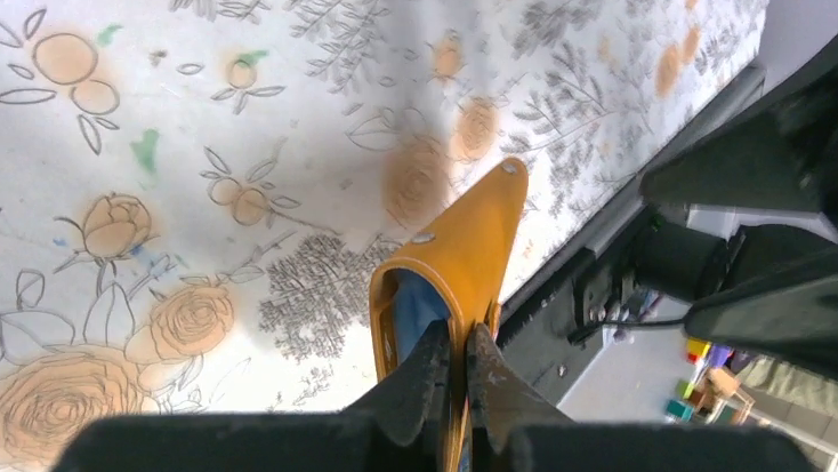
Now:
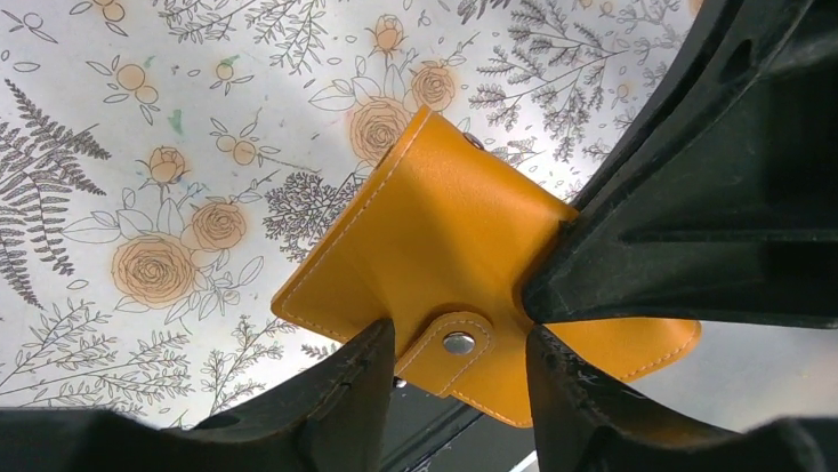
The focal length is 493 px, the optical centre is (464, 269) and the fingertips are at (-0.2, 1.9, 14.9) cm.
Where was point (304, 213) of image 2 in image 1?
[315, 291]
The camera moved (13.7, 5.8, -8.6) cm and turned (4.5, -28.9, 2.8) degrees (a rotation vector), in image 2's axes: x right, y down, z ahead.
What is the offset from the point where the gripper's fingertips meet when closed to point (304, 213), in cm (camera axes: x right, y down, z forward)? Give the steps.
Match in image 1: (315, 291)
Lens distortion: small
With the camera's turn undone = (315, 291) rotated by (-4.5, 28.9, -2.8) degrees = (572, 331)
Parallax in x = 572 - 304 = 268 px
Pixels from centre = 572 - 464 = 108 px
Depth = (focal length * move right - pixels from centre * move ahead) / parallax = (493 * 13.7 - 108 * (-8.6)) / 268 = (6754.1 - (-928.8)) / 268 = 7682.9 / 268 = 28.7 cm
Right of the camera = (x - centre x) * depth / focal length = (304 - 464) * 28.7 / 493 = -9.3 cm
Down from the camera = (y - centre y) * depth / focal length = (213 - 269) * 28.7 / 493 = -3.3 cm
Offset = (right, down, depth) - fingertips = (-9.3, -3.3, 28.7) - (-0.2, 1.9, 14.9) = (-9.1, -5.2, 13.8) cm
Would closing now pinch that exact spot? no
